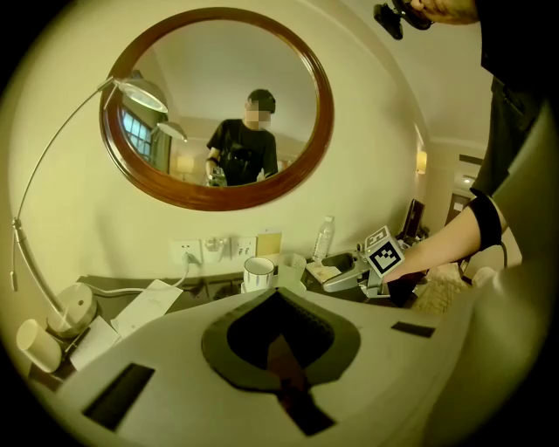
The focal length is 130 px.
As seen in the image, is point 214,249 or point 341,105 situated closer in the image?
point 214,249

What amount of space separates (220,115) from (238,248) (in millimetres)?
425

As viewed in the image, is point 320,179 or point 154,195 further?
point 320,179

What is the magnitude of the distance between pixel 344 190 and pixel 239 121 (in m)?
0.551

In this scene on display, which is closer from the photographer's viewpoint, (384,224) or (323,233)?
(323,233)

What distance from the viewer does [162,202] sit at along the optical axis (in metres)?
0.309

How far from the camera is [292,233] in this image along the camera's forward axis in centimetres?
53.9

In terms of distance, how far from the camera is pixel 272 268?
0.333 meters

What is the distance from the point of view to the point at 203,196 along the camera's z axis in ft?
1.103

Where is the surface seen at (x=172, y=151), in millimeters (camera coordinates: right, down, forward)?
(-276, -189, 278)

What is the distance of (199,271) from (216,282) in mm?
72

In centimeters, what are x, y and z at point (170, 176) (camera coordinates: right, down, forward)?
(-27.6, -11.8, 28.7)

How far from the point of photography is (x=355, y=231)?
0.771 meters

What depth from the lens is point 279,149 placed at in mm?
403

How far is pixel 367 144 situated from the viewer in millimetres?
603

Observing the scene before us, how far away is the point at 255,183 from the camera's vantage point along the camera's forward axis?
39.6 centimetres

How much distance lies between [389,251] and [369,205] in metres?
0.724

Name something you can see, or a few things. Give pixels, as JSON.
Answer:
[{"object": "oval mirror", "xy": [218, 105]}, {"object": "small cream cylinder", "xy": [35, 342]}, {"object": "slender arched metal lamp", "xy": [141, 92]}]
